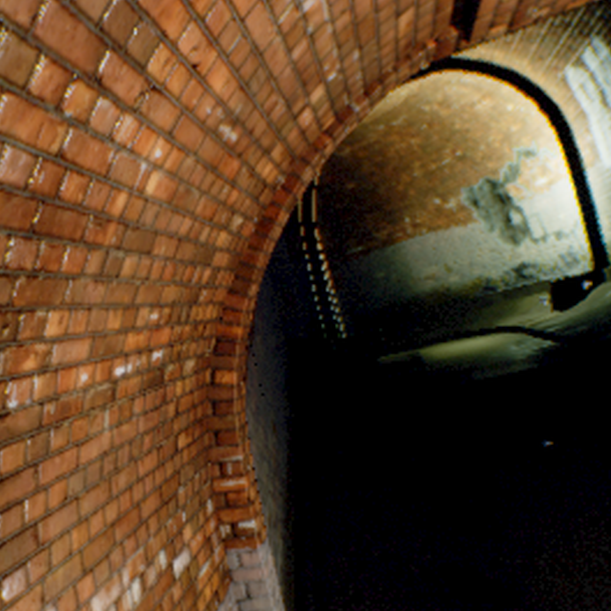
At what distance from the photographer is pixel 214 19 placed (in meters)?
2.12

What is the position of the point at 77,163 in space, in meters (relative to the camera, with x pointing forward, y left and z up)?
(1.82, 0.57, 0.35)

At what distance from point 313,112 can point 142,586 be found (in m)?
2.29

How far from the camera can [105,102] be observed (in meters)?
1.82

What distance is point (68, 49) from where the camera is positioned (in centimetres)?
155

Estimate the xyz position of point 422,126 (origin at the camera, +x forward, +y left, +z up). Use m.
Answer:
(16.90, -2.16, 3.55)

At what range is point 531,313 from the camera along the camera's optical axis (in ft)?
50.3

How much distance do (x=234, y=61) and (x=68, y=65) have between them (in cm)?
94

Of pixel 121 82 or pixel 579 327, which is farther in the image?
pixel 579 327

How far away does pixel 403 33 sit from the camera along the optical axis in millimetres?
3751

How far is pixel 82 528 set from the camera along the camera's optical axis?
237cm

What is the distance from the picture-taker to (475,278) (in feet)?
58.2

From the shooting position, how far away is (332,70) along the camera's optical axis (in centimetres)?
343

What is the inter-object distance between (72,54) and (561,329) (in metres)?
10.4

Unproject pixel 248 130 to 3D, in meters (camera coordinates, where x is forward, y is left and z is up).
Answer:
(3.04, 0.25, 0.66)

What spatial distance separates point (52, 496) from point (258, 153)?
5.96 ft

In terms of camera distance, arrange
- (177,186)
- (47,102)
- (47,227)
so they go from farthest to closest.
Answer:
1. (177,186)
2. (47,227)
3. (47,102)

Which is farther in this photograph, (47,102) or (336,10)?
(336,10)

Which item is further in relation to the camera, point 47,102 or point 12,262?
point 12,262

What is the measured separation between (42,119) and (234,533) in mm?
3149

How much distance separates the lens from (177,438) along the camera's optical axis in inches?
142

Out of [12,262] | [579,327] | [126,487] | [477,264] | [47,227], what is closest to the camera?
[12,262]

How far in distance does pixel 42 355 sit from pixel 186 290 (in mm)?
1362
